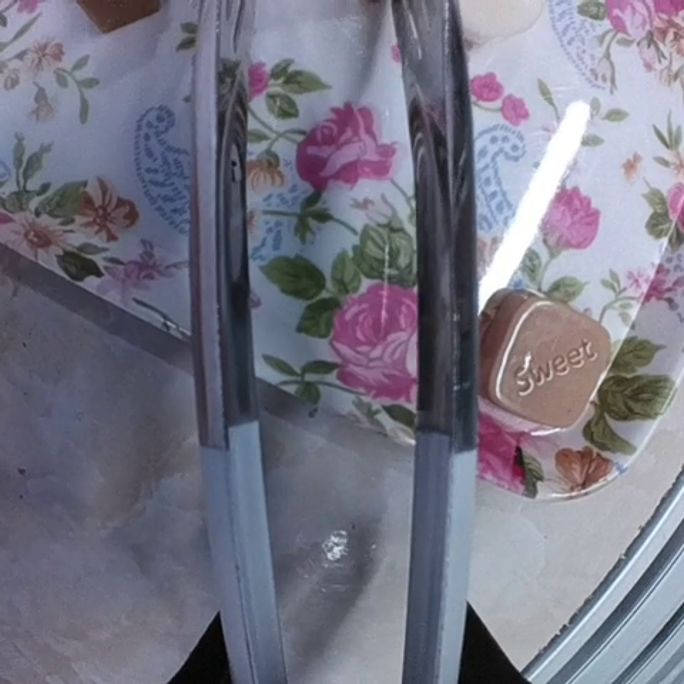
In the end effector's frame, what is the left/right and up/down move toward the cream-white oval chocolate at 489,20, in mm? right 32 mm, then up 110 mm
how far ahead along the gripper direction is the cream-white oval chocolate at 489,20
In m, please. 0.048 m
